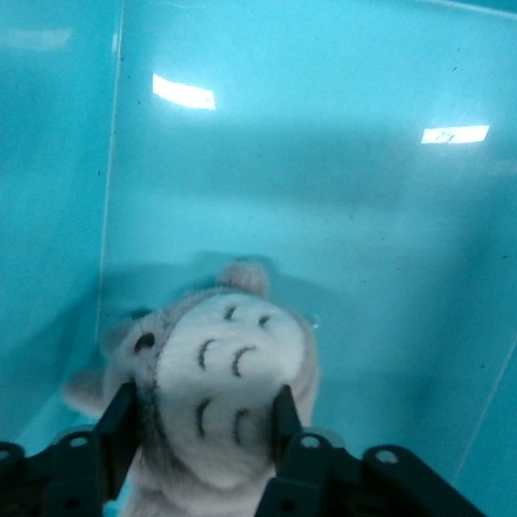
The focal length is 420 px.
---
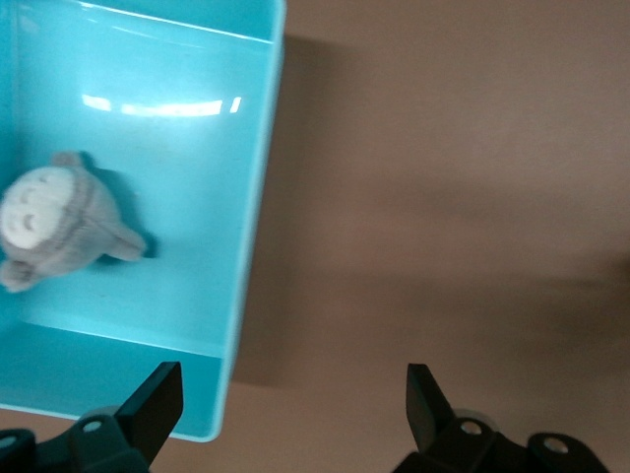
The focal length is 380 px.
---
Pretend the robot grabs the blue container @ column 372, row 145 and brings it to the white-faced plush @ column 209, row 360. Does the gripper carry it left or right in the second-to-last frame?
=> left
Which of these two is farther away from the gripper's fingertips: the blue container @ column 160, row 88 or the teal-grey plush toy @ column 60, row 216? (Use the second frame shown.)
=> blue container
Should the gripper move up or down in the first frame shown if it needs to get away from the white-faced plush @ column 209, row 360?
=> down
